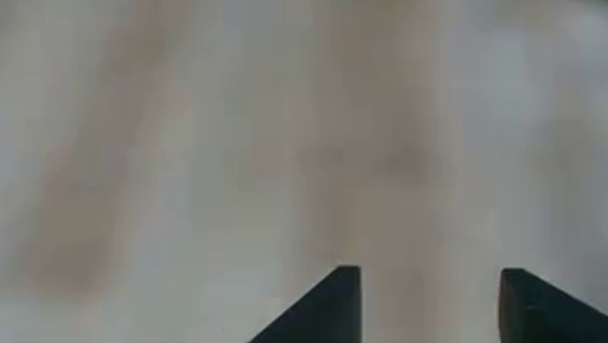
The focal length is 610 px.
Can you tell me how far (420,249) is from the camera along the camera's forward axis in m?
0.333

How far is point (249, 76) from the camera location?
0.367 metres

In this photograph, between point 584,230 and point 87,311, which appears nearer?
point 87,311

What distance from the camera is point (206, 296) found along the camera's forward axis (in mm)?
287

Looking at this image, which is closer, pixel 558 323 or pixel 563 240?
pixel 558 323

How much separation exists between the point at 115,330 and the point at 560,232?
0.852ft

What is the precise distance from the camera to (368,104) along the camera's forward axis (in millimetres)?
382

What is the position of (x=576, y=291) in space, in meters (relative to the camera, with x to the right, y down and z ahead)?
(0.161, 0.070, 0.347)

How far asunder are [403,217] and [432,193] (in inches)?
1.10

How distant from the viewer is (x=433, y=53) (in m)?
0.427

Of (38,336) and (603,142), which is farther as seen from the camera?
(603,142)

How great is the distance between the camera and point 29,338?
0.258m

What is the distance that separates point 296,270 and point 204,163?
0.074m

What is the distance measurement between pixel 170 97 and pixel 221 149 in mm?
41

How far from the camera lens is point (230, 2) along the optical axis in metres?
0.396

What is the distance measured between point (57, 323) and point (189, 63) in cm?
16.0

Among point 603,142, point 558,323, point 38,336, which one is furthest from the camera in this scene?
point 603,142

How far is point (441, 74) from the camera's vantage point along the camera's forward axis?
417mm

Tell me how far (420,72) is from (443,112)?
0.034 metres

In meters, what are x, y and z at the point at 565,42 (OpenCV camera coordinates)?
(0.213, -0.105, 0.484)

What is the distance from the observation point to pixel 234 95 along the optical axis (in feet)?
1.166

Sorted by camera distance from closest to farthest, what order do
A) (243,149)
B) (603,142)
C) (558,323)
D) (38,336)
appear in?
(558,323) → (38,336) → (243,149) → (603,142)

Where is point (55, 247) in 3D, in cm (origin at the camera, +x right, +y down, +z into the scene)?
(-10.7, 3.3, 28.1)
